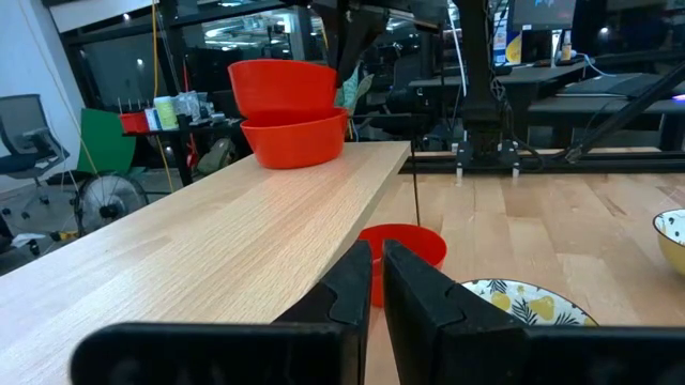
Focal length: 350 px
Would a move to the left bring the gripper in line with the red bowl at <301, 144>? (Y/N)
Answer: Y
how far to strafe and how far to raise or lower to aim at the patterned bowl at <536, 305>
In inches, please.
Answer: right: 5.9 inches, down: 5.0 inches
How far away from the viewer does the patterned bowl at <536, 305> sit? In inches, please.
Answer: 11.3 inches
would 13 inches of forward travel leave the gripper short of the red bowl at <301, 144>
(Y/N)
Answer: N
